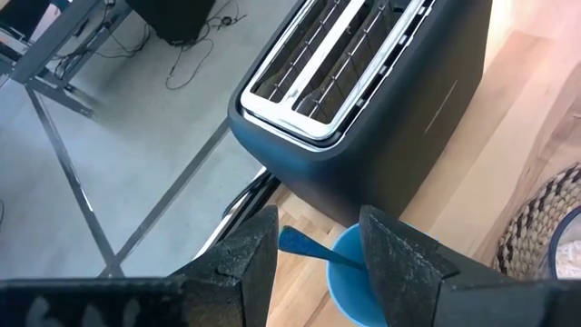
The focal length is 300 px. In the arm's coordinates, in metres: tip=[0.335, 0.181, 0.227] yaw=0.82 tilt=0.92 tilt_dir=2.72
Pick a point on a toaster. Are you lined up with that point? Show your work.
Toaster: at (363, 101)
Spot straight below the gripper: (394, 287)
Offset right in the picture ≈ 0.015 m, ignoring height (the point only appears left of the landing spot because of the viewpoint)
Offset up in the picture ≈ 0.094 m
Picture right, in the arm's axes = (cos(yaw), sin(yaw)) = (cos(0.82), sin(0.82)) = (0.682, 0.731)
Picture up, in the arm's axes = (-sin(yaw), cos(yaw)) = (-0.731, 0.682)
Move = offset right × picture right + offset up × picture up = 0.015 × (0.682, 0.731) + 0.094 × (-0.731, 0.682) = (-0.058, 0.075) m
Target = tip + move = (0.335, 0.181) + (-0.058, 0.075) = (0.277, 0.256) m
Length of the move = √((-0.058)² + 0.075²) = 0.095 m
Lined up (within 0.02 m)? 0.095 ≥ 0.02, so no
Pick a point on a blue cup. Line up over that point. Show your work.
Blue cup: at (363, 290)
Spot straight below the gripper: (394, 287)
Offset right in the picture ≈ -0.021 m
Offset up in the picture ≈ -0.007 m
Picture right, in the arm's axes = (cos(yaw), sin(yaw)) = (cos(0.82), sin(0.82)) = (0.682, 0.731)
Picture up, in the arm's axes = (-sin(yaw), cos(yaw)) = (-0.731, 0.682)
Move = offset right × picture right + offset up × picture up = -0.021 × (0.682, 0.731) + (-0.007) × (-0.731, 0.682) = (-0.009, -0.020) m
Target = tip + move = (0.335, 0.181) + (-0.009, -0.020) = (0.326, 0.161) m
Length of the move = √((-0.009)² + (-0.020)²) = 0.022 m
Lined up before moving (within 0.02 m)? 0.022 ≥ 0.02, so no
